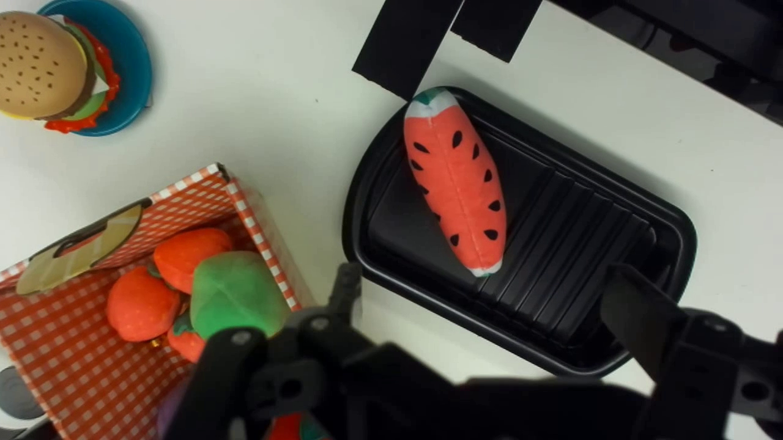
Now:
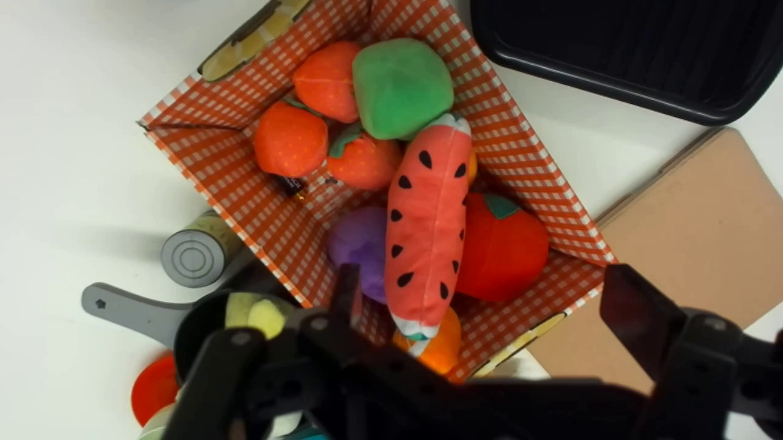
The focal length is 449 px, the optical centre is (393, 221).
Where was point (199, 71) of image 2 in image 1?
[30, 260]
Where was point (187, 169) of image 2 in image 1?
[2, 341]
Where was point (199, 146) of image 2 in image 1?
[37, 308]
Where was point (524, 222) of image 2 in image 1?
out of view
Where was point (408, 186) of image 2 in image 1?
hidden
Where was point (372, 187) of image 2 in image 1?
hidden
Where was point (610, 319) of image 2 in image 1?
on the gripper
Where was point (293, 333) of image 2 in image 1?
on the gripper
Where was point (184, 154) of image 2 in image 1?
[8, 322]
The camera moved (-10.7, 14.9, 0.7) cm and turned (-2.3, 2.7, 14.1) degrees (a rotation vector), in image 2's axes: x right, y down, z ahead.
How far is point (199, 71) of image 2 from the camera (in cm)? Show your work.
In image 1: (30, 260)
Lens distortion: small
Without the rotation = (30, 260) rotated by (2.3, -2.7, -14.1) degrees = (16, 336)
Shift in y = 336 - 71 = 265 px
Pixels from centre = 336 - 221 = 115 px
Depth = (focal length * move down - pixels from centre * move ahead) / shift = (449 * 14.9 - 115 * 0.7) / 265 = (6690.1 - 80.5) / 265 = 6609.6 / 265 = 24.9 cm
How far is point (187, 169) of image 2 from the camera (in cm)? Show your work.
In image 1: (2, 341)
Lens distortion: small
Without the rotation = (2, 341) rotated by (2.3, -2.7, -14.1) degrees = (10, 423)
Shift in y = 423 - 169 = 254 px
Pixels from centre = 423 - 221 = 202 px
Depth = (focal length * move down - pixels from centre * move ahead) / shift = (449 * 14.9 - 202 * 0.7) / 254 = (6690.1 - 141.4) / 254 = 6548.7 / 254 = 25.8 cm
